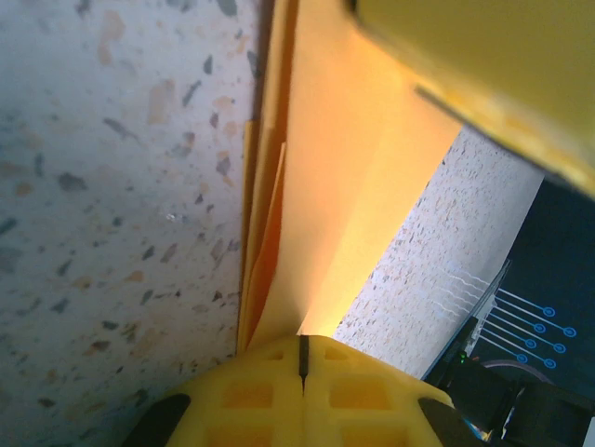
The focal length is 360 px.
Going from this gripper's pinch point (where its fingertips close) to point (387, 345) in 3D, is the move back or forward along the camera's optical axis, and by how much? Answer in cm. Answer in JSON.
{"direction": "forward", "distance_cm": 8.7}

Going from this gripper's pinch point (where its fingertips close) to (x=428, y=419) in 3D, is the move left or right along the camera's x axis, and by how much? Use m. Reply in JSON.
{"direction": "right", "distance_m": 0.019}

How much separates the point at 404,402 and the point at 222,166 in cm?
4.9

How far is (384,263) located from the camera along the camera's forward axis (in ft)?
0.42

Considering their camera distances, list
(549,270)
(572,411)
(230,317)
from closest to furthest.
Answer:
(230,317) → (572,411) → (549,270)

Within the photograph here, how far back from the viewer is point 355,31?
0.198 feet

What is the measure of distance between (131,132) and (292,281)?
0.05 m

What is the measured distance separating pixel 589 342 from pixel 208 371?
0.76 metres

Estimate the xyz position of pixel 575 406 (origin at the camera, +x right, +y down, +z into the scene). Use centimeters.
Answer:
(26.3, 17.4, 34.0)

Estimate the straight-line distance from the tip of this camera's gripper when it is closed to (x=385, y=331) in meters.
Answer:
0.09

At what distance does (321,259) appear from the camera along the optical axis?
0.286 ft

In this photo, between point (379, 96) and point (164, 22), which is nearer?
point (164, 22)

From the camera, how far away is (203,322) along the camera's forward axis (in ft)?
0.21

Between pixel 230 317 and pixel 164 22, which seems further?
pixel 230 317

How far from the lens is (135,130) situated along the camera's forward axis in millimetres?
41

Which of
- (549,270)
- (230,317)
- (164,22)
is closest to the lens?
(164,22)

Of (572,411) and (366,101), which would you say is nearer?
(366,101)

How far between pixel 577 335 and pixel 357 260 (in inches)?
28.18

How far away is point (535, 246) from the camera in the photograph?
61.2 centimetres

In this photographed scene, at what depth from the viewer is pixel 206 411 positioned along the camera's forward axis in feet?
0.19

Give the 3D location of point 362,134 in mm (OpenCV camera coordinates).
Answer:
(14, -19, 78)

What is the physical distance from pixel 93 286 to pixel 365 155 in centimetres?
6.1

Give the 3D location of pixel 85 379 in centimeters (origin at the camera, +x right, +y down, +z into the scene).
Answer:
(-3.0, 2.2, 5.0)

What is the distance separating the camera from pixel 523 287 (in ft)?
2.11

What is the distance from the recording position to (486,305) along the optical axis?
2.032 ft

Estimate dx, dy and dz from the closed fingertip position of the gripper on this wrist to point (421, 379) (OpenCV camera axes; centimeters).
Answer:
(12.2, 12.1, 26.5)

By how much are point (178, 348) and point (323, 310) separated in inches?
1.88
